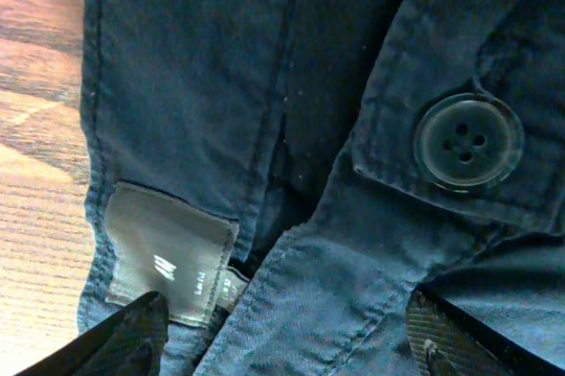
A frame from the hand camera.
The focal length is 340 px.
[INFO] vertical error from the tool axis to the grey sewn-in label at (x=173, y=240), wrist view (millimeters; positive means down): -23
[INFO] lateral and vertical end effector move to the garment at (x=256, y=100) (millimeters; count right and down as positive): [-6, -58]
[INFO] left-right and up-down from the gripper's centerline to the round dark plastic button at (x=468, y=141) (millimeters; positive means right and down): [38, -51]
[INFO] the grey sewn-in label at (x=173, y=240) sideways distance from gripper (millimeters; count right as positive): -28
